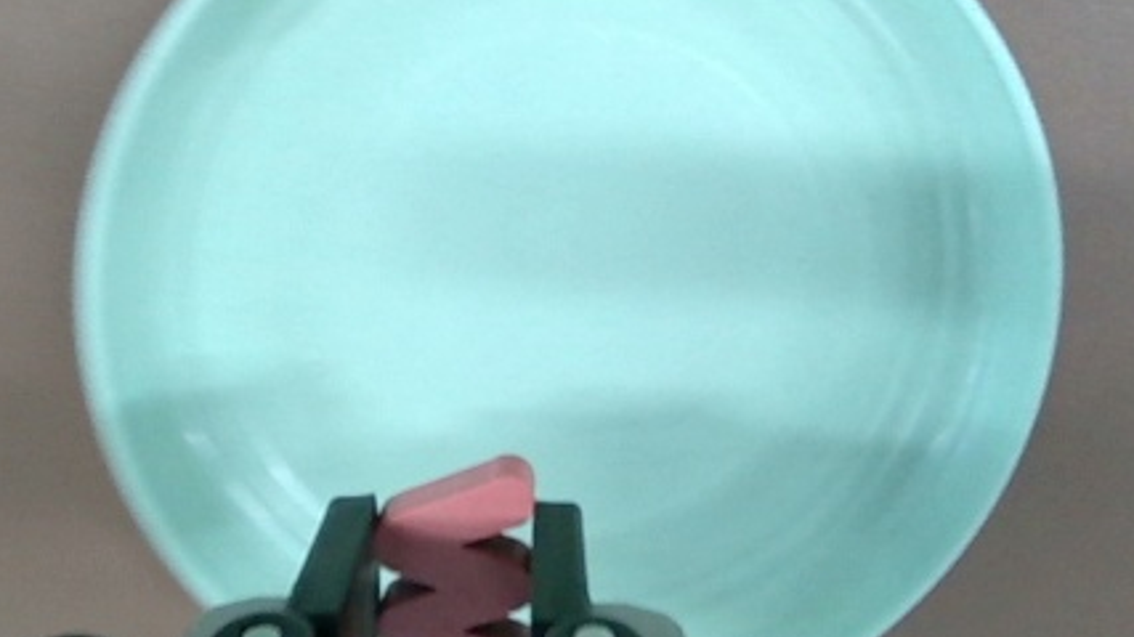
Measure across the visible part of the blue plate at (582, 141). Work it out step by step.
Real size ≈ 19.5 cm
Opposite edges: (93, 162), (1057, 286)
Size in pixels = √((1057 - 93)² + (286 - 162)²) = 972 px
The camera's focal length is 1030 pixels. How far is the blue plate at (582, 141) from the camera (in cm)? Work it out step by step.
Depth = focal length × real size / size in pixels = 1030 × 19.5 / 972 = 20.7 cm
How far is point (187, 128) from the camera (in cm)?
20.4
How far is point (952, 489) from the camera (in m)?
0.224
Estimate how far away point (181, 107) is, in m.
0.201
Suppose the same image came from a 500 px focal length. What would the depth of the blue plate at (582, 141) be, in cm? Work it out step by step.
Depth = focal length × real size / size in pixels = 500 × 19.5 / 972 = 10.0 cm
